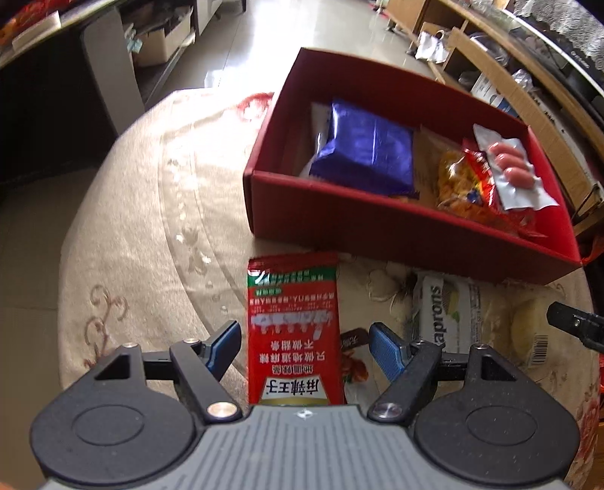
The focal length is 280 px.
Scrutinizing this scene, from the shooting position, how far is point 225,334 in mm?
119

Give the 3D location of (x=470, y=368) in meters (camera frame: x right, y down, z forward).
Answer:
(0.053, 0.034, 0.074)

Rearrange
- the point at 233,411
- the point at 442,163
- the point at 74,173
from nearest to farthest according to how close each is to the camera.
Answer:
the point at 233,411, the point at 442,163, the point at 74,173

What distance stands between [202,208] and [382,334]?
6.33 inches

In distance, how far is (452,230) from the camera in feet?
0.492

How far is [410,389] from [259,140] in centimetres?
14.3

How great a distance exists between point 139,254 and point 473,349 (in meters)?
0.214

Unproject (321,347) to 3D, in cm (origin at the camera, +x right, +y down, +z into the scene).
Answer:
(0.9, 5.0, 15.7)

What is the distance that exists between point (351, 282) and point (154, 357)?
141 mm

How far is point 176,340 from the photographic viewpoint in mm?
167

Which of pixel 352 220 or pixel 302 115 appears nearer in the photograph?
pixel 352 220

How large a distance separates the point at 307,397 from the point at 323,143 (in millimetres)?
182

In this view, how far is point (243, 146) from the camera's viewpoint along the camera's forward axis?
23.4 centimetres

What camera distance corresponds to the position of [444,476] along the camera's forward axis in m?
0.036

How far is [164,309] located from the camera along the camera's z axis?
17.3 centimetres

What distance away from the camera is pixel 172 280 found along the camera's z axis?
0.596 ft

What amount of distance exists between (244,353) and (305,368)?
0.142 ft

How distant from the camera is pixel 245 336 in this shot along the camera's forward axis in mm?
175

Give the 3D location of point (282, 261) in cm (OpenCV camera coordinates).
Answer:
(-1.5, 0.0, 18.6)

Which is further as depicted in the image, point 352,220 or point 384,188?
point 384,188

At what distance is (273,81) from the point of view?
2.370 ft

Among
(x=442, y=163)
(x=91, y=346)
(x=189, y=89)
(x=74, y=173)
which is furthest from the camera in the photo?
(x=189, y=89)

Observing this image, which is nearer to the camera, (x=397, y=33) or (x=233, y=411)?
(x=233, y=411)
